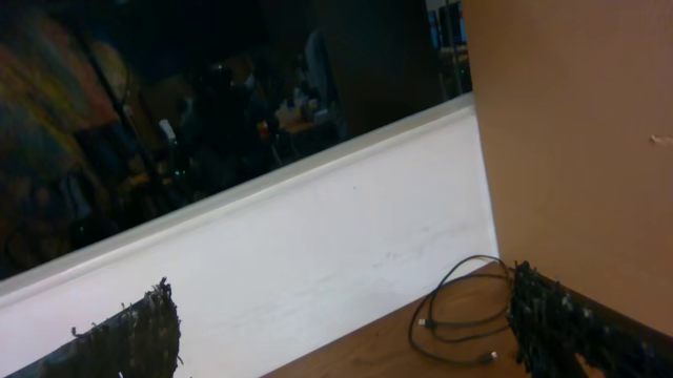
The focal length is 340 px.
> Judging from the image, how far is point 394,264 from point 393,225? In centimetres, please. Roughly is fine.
Approx. 9cm.
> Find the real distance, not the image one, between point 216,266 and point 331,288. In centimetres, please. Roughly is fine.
Approx. 23cm.
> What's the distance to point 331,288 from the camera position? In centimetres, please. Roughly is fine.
Approx. 69cm.
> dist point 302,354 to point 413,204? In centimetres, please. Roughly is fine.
Approx. 39cm.
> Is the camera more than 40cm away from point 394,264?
Yes.
